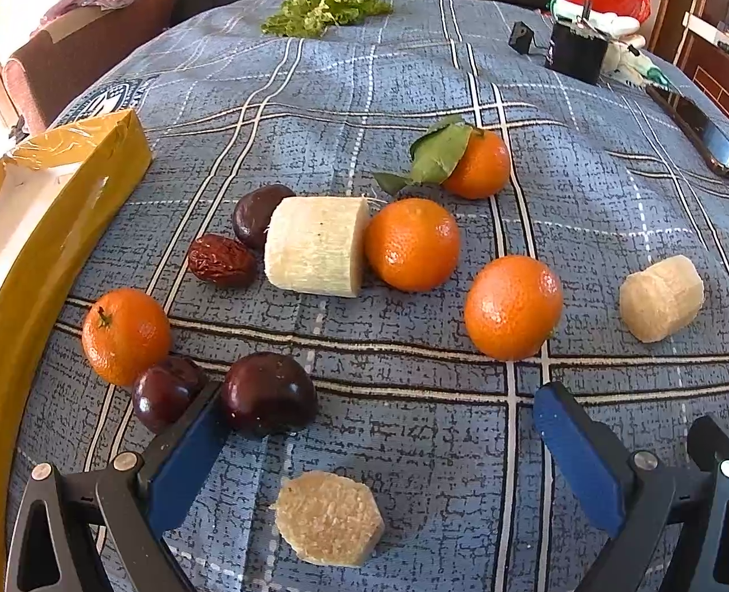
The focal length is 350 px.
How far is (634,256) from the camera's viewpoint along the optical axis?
0.137 m

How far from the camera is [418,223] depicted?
0.117 meters

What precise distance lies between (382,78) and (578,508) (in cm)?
26.7

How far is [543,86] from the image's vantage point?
211 millimetres

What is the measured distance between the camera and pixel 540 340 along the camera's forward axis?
3.92 inches

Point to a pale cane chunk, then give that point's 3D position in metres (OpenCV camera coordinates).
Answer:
(318, 246), at (-0.015, -0.016, 0.112)

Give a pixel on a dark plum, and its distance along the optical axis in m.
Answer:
(267, 393), 0.097 m

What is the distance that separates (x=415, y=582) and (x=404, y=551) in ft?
0.038

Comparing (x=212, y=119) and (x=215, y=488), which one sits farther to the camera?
(x=212, y=119)

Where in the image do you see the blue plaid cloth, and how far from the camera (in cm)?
[387,86], 21.2 cm

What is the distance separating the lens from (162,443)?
7.3 centimetres

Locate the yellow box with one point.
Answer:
(4, 251)

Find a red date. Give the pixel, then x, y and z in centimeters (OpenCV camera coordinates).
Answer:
(221, 259), at (-5.5, -1.4, 12.8)

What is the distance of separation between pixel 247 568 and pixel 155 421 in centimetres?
5.5

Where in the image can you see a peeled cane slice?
(329, 519)

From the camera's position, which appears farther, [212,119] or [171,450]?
[212,119]

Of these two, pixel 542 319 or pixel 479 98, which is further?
pixel 479 98

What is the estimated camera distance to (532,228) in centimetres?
14.8

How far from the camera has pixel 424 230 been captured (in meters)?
0.116

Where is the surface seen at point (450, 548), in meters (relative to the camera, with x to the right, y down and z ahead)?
(0.025, 0.077, 0.085)

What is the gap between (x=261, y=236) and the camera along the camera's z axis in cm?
13.5

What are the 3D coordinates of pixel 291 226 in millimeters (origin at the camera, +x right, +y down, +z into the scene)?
(-25, -23, 115)

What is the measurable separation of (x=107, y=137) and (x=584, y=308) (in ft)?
0.849
